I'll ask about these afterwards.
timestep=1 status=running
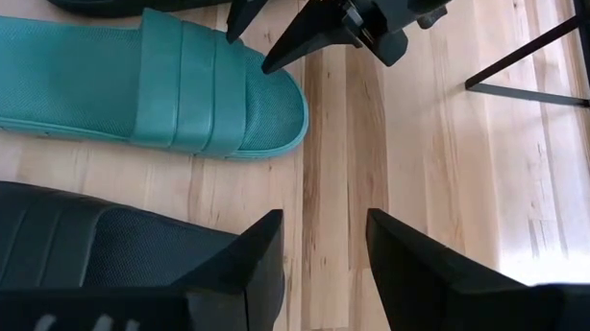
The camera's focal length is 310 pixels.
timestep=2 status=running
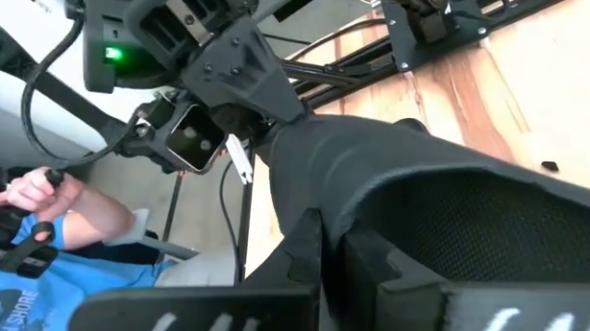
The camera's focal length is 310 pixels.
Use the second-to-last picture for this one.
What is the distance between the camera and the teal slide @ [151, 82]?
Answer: 8.0 inches
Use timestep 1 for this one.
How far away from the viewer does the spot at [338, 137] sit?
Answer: 12.0 inches
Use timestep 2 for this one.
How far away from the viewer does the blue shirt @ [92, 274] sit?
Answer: 29.3 inches
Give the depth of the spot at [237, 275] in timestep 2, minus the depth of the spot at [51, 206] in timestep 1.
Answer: 11.8 inches
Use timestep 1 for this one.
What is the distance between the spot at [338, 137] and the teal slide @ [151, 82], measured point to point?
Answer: 6.7 inches
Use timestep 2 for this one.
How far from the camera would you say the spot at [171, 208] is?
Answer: 81.2 inches
